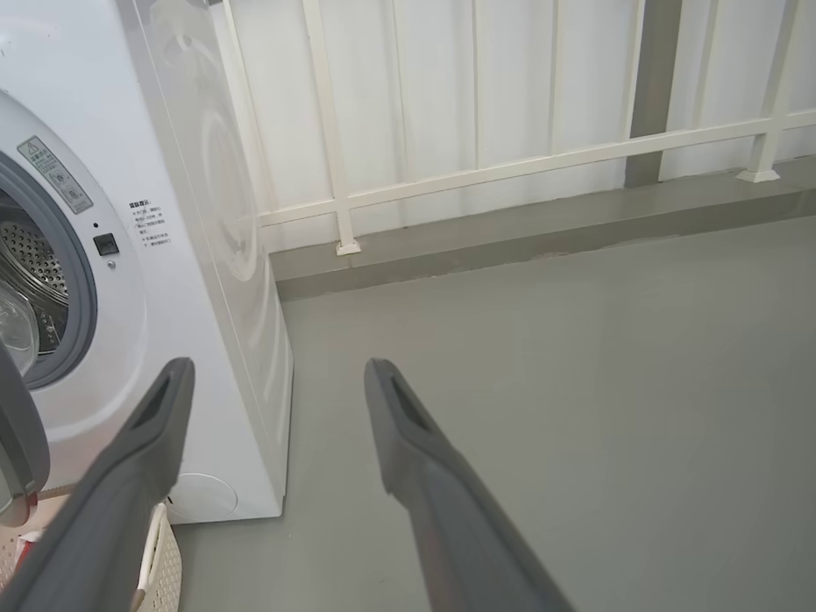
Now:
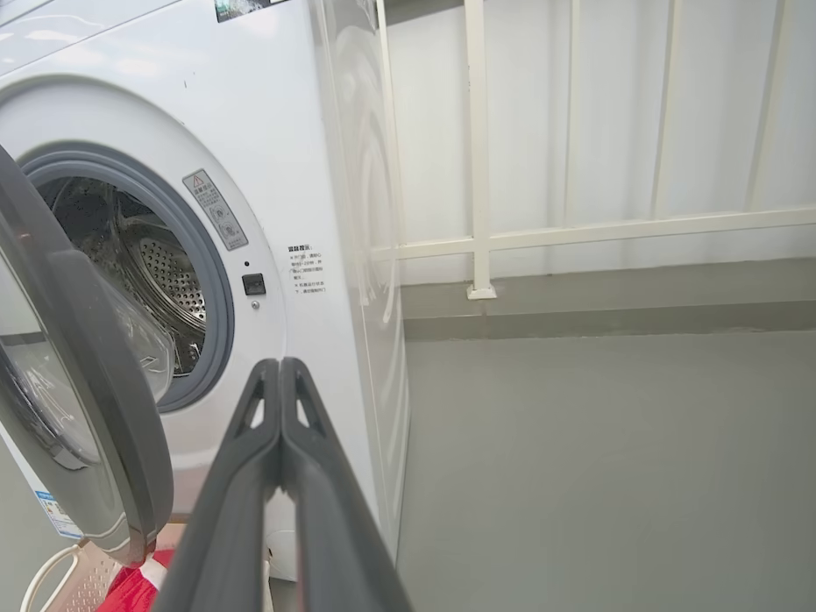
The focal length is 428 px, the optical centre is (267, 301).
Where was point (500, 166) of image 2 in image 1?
[352, 131]
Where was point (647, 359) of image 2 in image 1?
[482, 287]
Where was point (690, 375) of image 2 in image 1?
[514, 295]
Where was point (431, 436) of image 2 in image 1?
[312, 377]
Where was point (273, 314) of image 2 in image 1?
[128, 271]
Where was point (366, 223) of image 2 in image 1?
[211, 180]
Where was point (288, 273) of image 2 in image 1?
[134, 229]
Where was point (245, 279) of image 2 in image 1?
[97, 240]
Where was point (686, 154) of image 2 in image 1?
[499, 110]
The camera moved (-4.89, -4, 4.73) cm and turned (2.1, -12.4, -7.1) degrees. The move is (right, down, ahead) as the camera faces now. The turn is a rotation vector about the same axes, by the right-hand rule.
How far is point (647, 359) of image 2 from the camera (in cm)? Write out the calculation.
Same point in image 1: (482, 287)
Lens distortion: too large to triangulate
Depth: about 88.6 cm
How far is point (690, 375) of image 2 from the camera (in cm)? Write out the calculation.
Same point in image 1: (514, 295)
Lens distortion: too large to triangulate
Depth: about 81.2 cm
